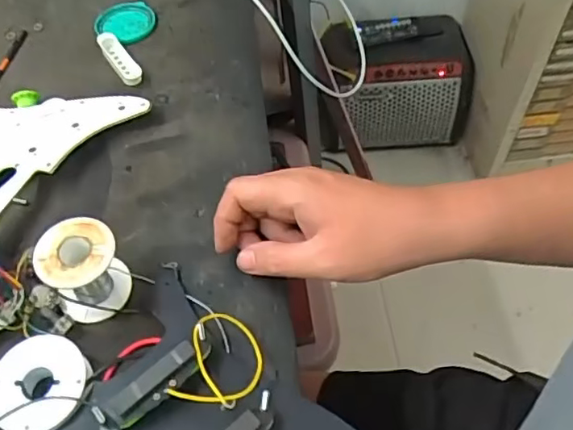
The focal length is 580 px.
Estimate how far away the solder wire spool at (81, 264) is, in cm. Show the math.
Opposite edges: (59, 221), (107, 319)
Physical size ≈ 7.6 cm
Size in pixels = √((107 − 59)² + (319 − 221)²) = 109 px
Depth = focal length × physical size / size in pixels = 580 × 7.6 / 109 = 40.4 cm
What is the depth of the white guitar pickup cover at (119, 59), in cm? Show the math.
Opposite edges: (99, 34), (139, 84)
Physical size ≈ 6.3 cm
Size in pixels = √((139 − 99)² + (84 − 34)²) = 64 px
Depth = focal length × physical size / size in pixels = 580 × 6.3 / 64 = 57.1 cm
